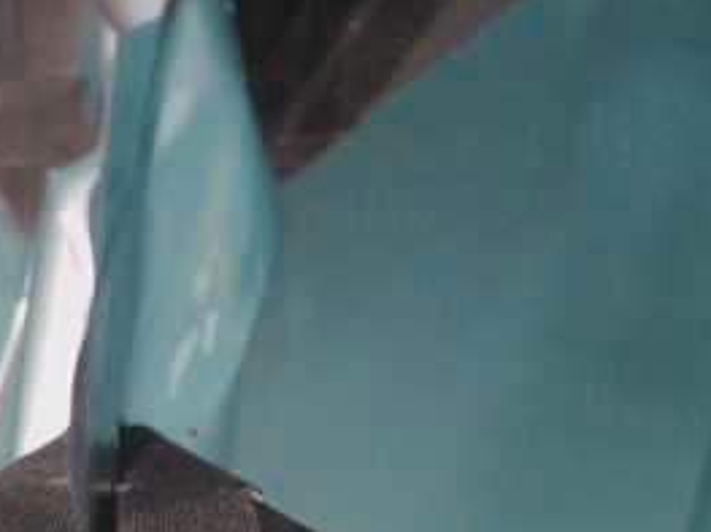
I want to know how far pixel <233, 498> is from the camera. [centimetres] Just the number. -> 12.5
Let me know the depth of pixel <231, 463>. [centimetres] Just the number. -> 31.3
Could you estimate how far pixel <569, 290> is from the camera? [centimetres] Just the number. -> 31.8
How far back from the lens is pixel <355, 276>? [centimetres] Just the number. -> 30.7
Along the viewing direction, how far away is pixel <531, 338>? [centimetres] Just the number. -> 32.0
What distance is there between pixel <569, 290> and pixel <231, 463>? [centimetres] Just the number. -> 6.7
